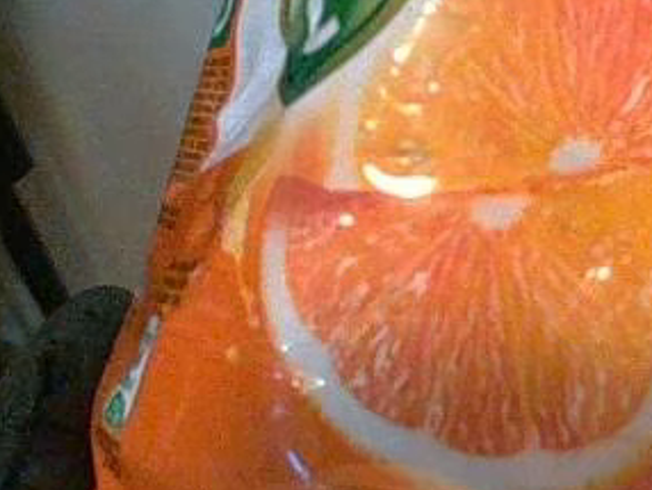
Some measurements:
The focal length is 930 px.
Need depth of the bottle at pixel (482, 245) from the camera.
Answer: 5.9 cm
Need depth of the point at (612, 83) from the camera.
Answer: 6.1 cm
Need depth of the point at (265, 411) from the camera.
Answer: 6.0 cm
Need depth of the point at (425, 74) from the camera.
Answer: 6.2 cm
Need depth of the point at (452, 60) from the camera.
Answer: 6.1 cm
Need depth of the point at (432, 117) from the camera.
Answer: 6.1 cm
